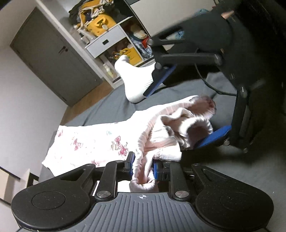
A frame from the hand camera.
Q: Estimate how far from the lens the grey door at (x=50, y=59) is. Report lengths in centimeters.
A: 164.9 centimeters
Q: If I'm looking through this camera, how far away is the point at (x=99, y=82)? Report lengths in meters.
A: 2.165 meters
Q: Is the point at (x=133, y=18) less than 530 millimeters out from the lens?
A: No
